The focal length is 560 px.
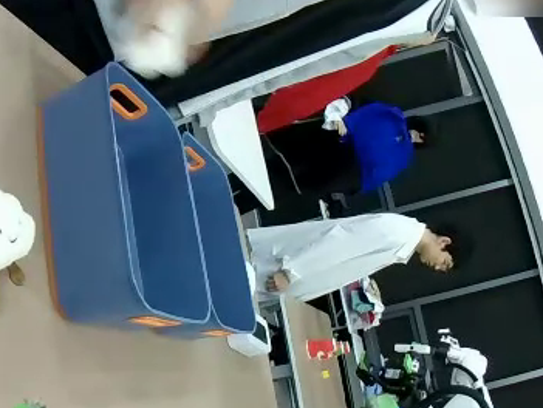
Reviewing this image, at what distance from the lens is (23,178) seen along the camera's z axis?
0.52 m

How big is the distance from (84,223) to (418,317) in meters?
4.67

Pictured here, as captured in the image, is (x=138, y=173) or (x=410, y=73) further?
(x=410, y=73)

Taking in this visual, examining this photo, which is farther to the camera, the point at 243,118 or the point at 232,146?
the point at 243,118

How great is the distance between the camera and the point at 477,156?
194.95 inches

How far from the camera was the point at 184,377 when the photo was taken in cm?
75.2

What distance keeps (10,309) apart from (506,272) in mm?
4786

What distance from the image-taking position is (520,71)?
4.78m

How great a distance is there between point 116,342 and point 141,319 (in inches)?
3.81

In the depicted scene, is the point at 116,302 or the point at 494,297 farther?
the point at 494,297

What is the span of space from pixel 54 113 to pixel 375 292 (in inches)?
175.35

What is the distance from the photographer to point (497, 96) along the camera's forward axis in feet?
15.87

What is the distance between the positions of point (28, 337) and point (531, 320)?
15.583 ft

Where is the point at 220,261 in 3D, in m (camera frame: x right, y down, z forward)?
(-0.081, 0.092, 0.886)

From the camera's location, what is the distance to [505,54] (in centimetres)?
486.6

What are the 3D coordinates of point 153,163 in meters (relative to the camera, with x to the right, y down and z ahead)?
(-0.155, -0.056, 0.735)

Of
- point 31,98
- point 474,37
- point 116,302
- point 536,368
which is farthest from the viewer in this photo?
point 474,37

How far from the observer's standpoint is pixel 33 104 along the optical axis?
57.1cm

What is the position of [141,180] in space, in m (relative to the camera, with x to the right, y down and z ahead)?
(-0.172, -0.033, 0.733)

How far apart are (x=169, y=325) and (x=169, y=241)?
116mm

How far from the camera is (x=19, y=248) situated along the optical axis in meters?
0.42

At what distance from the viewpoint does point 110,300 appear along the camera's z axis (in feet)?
1.61

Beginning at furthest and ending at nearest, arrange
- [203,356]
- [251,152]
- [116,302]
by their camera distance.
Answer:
[251,152] → [203,356] → [116,302]
